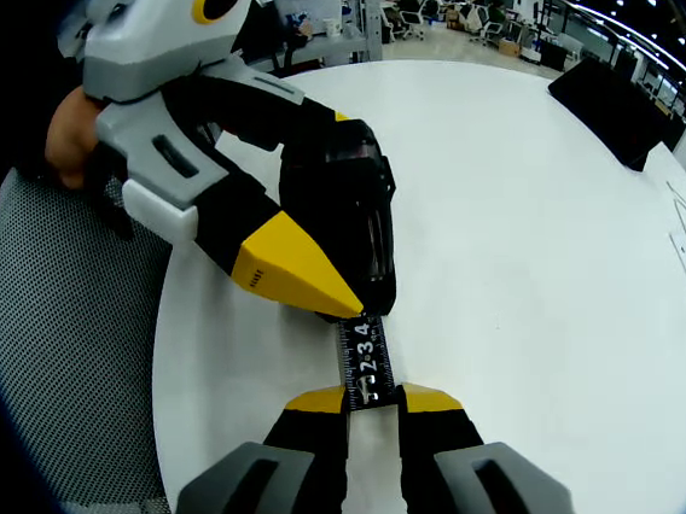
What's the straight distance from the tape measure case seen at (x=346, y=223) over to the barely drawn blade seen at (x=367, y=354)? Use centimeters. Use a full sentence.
In the real scene, the tape measure case seen at (x=346, y=223) and the barely drawn blade seen at (x=367, y=354) are separated by 6 cm, point to point.
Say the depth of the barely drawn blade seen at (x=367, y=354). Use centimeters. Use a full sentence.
The barely drawn blade seen at (x=367, y=354) sits 12 cm from the camera.
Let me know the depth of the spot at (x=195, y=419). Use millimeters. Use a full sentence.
The spot at (x=195, y=419) is at a depth of 122 mm.
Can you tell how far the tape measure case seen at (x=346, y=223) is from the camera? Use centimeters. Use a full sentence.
The tape measure case seen at (x=346, y=223) is at a depth of 10 cm.
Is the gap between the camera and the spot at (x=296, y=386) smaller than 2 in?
nope
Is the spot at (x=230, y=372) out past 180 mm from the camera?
nope
